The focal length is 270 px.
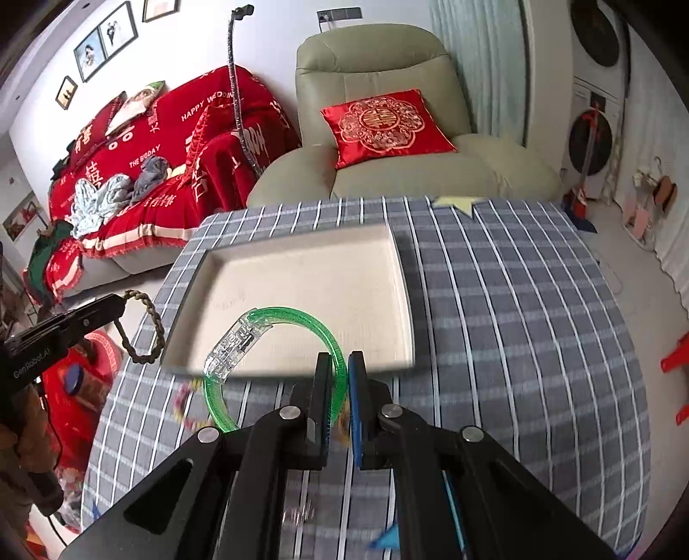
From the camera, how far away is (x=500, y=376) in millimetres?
224

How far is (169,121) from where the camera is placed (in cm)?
110.0

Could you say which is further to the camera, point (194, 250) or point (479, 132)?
point (479, 132)

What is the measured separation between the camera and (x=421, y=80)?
2.755 ft

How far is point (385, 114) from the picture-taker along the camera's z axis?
78.2 cm

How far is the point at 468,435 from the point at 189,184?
1226mm

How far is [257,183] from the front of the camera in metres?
0.734

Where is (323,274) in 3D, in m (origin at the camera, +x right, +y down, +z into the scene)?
(-0.019, -0.027, 0.351)

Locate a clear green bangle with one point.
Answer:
(302, 316)

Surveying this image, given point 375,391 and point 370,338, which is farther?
point 370,338

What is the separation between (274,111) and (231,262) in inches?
48.86

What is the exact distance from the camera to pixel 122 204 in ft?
3.615

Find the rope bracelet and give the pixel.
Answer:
(149, 328)

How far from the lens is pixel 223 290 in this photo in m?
0.367

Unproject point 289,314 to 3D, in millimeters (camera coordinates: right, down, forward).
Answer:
(-25, 10, 135)

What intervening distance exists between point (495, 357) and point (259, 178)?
77.8 cm

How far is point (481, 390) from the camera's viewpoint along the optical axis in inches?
8.66

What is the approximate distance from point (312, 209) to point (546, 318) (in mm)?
417

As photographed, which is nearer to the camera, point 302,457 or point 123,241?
point 302,457
